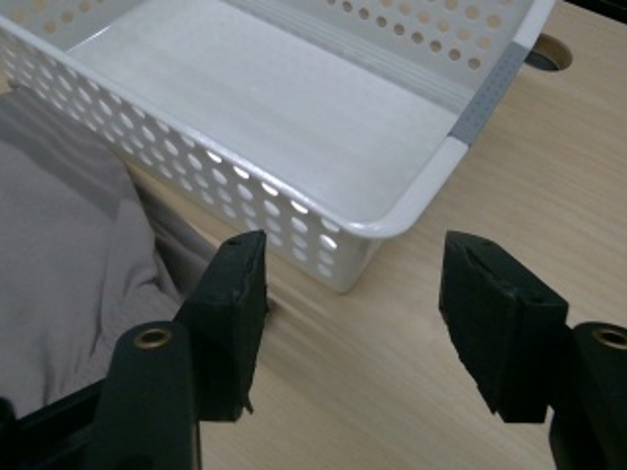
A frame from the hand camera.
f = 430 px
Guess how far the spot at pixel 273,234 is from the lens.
0.21 m
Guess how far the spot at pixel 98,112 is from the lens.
0.22 m
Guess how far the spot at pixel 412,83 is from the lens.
0.31 m
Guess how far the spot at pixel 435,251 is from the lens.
0.25 m
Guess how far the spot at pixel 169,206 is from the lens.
0.25 m
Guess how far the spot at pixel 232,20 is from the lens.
0.34 m
